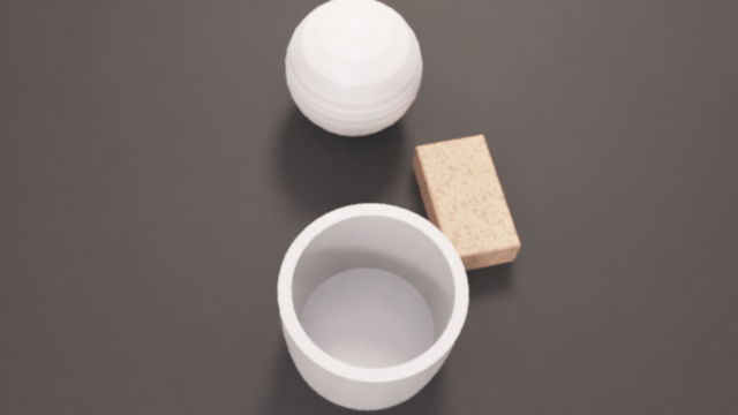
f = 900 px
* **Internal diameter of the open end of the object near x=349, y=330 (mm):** 57
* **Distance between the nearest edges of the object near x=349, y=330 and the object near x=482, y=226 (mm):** 9
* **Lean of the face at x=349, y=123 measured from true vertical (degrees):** 0
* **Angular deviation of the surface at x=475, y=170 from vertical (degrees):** 90
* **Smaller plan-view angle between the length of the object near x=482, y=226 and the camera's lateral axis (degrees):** 77
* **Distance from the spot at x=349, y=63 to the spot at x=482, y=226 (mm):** 83
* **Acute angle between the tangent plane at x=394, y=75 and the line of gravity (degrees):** 39
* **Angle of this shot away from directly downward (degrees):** 27
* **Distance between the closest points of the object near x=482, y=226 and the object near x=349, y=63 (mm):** 14
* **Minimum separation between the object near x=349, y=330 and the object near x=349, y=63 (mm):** 46
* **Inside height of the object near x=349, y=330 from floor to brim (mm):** 44
